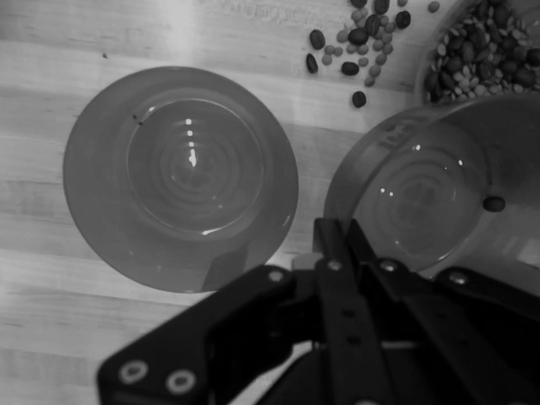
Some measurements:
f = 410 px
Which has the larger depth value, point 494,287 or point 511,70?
point 511,70
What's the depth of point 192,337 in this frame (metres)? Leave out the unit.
0.093
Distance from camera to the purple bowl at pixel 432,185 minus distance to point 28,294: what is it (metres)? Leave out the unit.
-0.081
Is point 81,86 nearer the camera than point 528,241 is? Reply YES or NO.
NO
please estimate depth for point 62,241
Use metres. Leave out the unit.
0.267
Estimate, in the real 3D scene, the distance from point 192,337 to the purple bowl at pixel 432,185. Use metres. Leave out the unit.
0.146
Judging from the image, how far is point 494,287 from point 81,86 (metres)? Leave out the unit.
0.230
